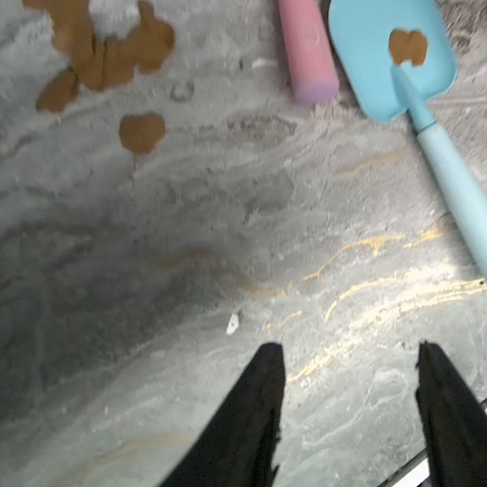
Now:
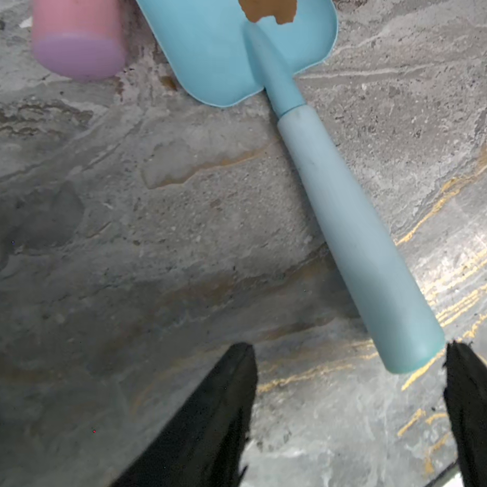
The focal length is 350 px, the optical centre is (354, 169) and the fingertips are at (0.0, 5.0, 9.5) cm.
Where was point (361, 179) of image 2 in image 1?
[469, 172]
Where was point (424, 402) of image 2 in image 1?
out of view
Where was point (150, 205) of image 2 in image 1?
[333, 186]
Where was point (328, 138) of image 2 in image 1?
[452, 144]
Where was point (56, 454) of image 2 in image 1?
[281, 342]
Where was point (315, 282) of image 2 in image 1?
[437, 241]
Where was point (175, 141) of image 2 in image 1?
[348, 144]
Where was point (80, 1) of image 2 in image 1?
[324, 59]
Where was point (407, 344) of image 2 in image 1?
out of view
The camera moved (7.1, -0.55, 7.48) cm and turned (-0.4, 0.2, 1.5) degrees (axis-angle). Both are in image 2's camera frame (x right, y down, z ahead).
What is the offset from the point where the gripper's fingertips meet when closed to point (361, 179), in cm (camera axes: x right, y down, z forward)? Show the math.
Match in image 1: (469, 172)
Lens distortion: small
With the camera's turn undone = (469, 172) rotated by (0.4, -0.2, -1.5) degrees = (468, 167)
Shift in x = 468 − 361 = 107 px
Pixels from centre = 468 − 354 = 114 px
Depth = (focal length × move right − pixels from centre × move ahead) ÷ shift = (350 × 7.1 − 114 × 7.48) ÷ 107 = (2485 − 852.72) ÷ 107 = 1632.28 ÷ 107 = 15.3 cm
Right of the camera = (x − centre x) × depth ÷ focal length = (361 − 354) × 15.3 ÷ 350 = 0.3 cm
Down from the camera = (y − centre y) × depth ÷ focal length = (179 − 169) × 15.3 ÷ 350 = 0.4 cm
From the fingertips = (right, down, depth) − fingertips = (0.3, 0.4, 15.3) − (0.0, 5.0, 9.5) = (0.3, -4.6, 5.8) cm
Between the fingers? no
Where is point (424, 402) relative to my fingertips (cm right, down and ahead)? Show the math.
Match in image 1: out of view, so can't triangulate
Estimated depth ≈ 15.5 cm
Right of the camera ≈ 3.1 cm
Down from the camera ≈ 9.7 cm
From the fingertips = (right, down, depth) − fingertips = (3.1, 9.7, 15.5) − (0.0, 5.0, 9.5) = (3.1, 4.7, 6.0) cm
Between the fingers? no
